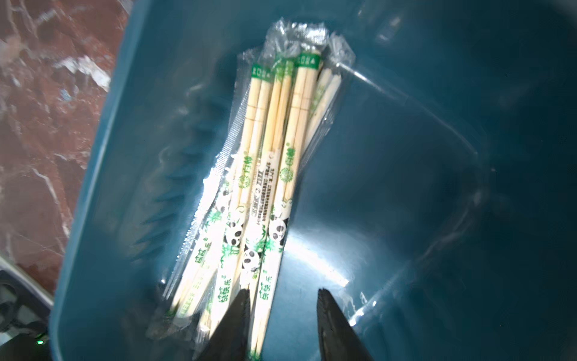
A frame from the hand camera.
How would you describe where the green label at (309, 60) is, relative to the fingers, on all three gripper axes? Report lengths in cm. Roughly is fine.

1 cm right, 9 cm up and 5 cm forward

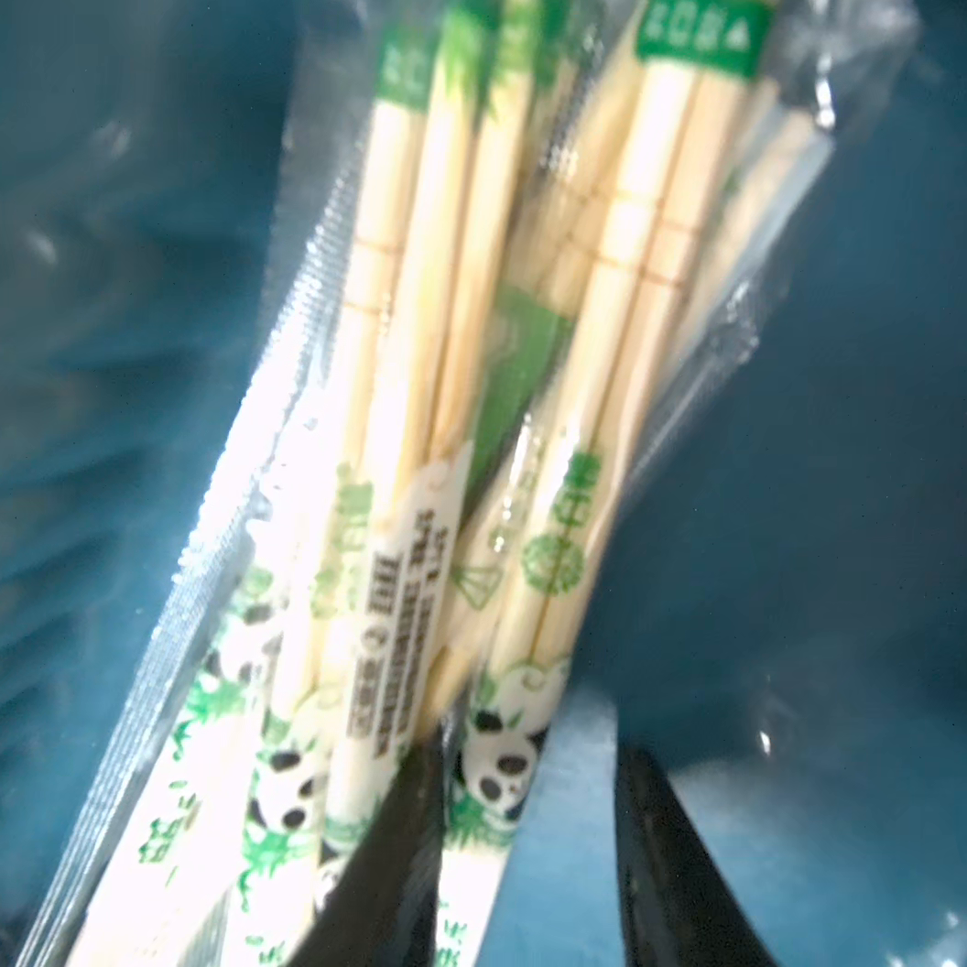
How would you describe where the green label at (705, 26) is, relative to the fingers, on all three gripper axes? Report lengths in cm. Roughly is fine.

2 cm right, 9 cm up and 0 cm forward

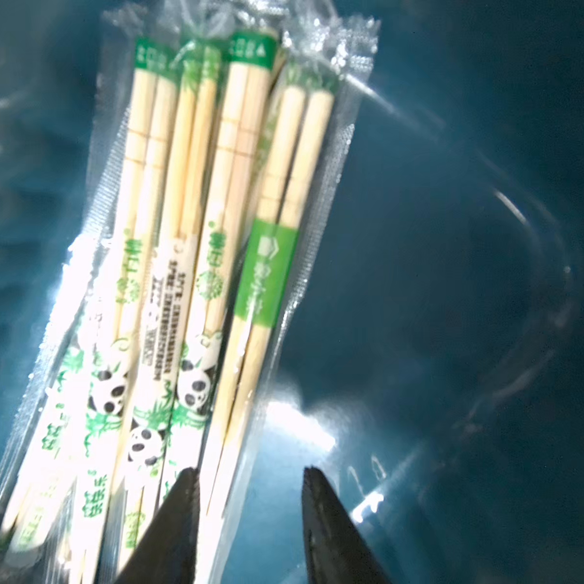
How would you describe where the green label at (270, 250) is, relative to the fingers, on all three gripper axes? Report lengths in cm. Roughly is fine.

0 cm right, 6 cm up and 2 cm forward

